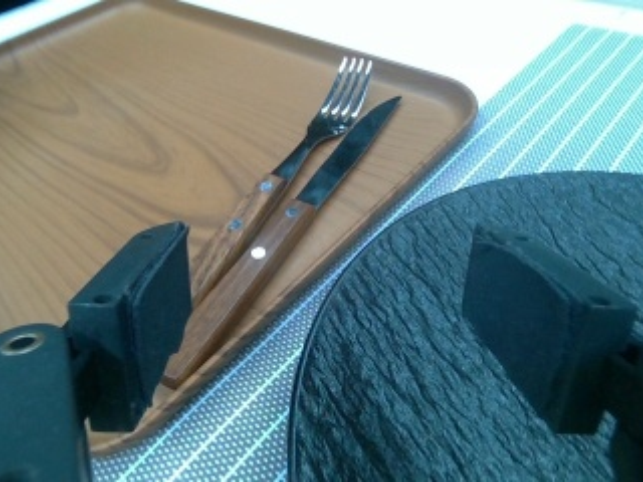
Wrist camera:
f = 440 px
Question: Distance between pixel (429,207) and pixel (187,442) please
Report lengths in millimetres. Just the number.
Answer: 124

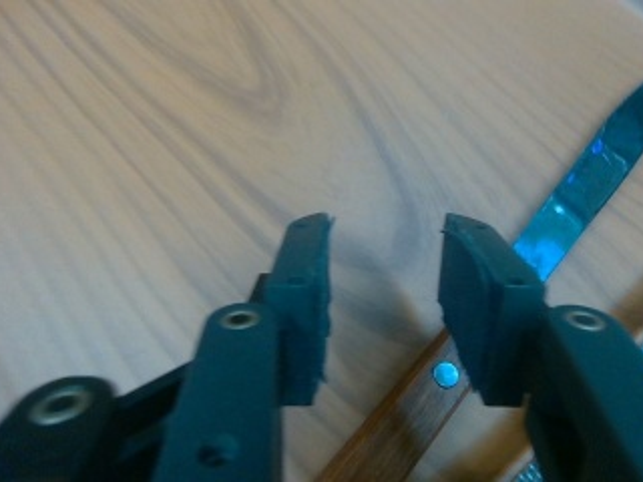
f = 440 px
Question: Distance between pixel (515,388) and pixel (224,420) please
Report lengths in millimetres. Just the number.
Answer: 50

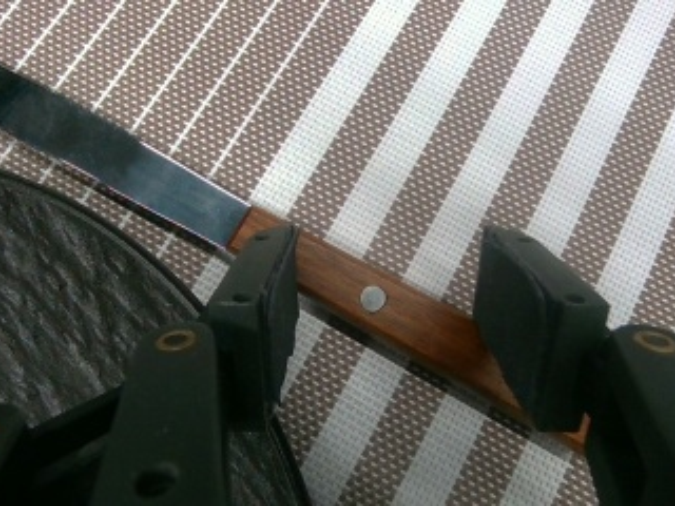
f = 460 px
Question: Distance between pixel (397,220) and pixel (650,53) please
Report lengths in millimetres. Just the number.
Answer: 93

